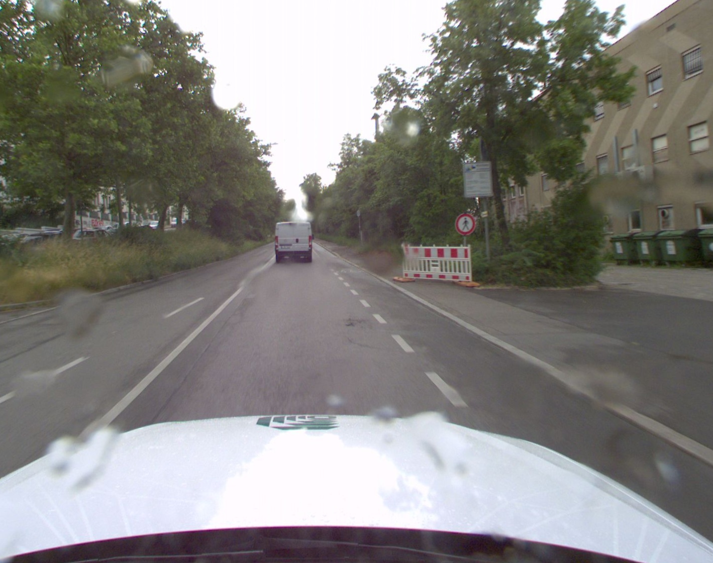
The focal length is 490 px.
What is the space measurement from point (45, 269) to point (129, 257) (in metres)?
3.34

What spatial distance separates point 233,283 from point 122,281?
3.73 metres

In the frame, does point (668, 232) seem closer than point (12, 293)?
No

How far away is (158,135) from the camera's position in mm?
15864

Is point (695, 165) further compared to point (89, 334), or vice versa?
point (695, 165)

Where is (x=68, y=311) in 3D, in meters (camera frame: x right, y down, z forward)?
(-6.42, 0.68, 10.10)

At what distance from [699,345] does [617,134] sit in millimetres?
22371

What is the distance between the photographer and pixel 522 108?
576 inches

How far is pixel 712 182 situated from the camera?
67.6 ft

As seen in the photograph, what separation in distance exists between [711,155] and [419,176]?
10946 millimetres

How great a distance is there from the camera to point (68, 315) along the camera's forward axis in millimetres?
9523

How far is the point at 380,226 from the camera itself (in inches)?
1347

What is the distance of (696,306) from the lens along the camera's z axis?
9.69 meters

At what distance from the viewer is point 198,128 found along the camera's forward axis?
70.4 feet

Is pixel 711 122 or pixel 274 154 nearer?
pixel 711 122

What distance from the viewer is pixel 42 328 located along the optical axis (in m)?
8.24

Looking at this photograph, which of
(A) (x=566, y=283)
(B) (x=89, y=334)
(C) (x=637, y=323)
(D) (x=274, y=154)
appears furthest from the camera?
(D) (x=274, y=154)

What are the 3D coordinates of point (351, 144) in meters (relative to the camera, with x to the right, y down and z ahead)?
(-0.68, -11.29, 39.96)

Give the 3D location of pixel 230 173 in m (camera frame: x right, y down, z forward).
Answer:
(-9.59, -7.96, 34.85)

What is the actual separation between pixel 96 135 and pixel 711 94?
896 inches

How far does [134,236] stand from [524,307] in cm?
1871

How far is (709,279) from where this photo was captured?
49.7 feet

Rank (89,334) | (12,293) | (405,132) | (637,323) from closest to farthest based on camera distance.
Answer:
(89,334)
(637,323)
(12,293)
(405,132)
